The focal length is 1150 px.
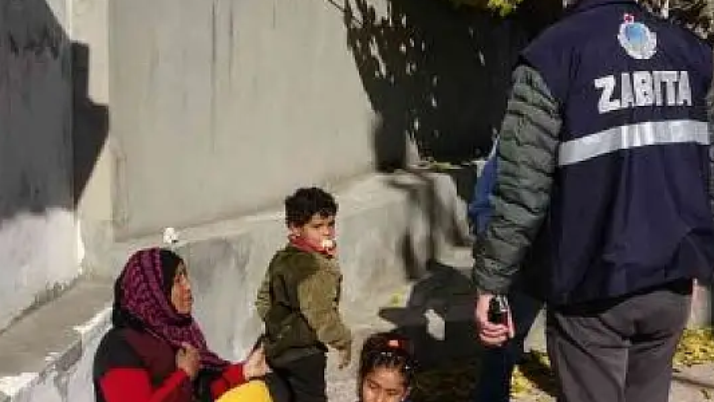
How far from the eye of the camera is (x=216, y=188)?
590 cm

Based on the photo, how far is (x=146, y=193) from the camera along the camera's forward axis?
206 inches

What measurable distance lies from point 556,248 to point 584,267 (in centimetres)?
10

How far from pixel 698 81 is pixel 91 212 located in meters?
2.62

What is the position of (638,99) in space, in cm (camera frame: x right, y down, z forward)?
(76, -27, 309)

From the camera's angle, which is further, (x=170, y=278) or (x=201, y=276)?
(x=201, y=276)

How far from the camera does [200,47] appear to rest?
5641mm

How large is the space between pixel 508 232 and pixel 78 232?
89.2 inches

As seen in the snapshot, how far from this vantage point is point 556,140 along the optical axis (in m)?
3.15

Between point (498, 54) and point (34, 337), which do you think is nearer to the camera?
point (34, 337)

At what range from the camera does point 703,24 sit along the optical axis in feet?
50.9

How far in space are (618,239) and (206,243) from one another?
2.54 metres

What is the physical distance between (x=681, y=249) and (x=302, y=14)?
4232 mm

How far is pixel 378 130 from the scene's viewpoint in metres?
8.56

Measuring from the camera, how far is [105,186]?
15.8 feet

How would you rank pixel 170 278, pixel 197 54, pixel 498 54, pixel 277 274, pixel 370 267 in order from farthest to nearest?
pixel 498 54
pixel 370 267
pixel 197 54
pixel 277 274
pixel 170 278

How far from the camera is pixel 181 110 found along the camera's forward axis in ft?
18.0

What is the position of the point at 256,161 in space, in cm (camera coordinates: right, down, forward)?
(-55, -21, 640)

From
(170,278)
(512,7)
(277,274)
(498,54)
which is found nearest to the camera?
(170,278)

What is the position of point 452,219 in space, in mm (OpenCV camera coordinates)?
(689, 132, 8302)

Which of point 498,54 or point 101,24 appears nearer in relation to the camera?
point 101,24

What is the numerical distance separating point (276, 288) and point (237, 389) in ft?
3.21

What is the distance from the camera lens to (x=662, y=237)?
311 cm
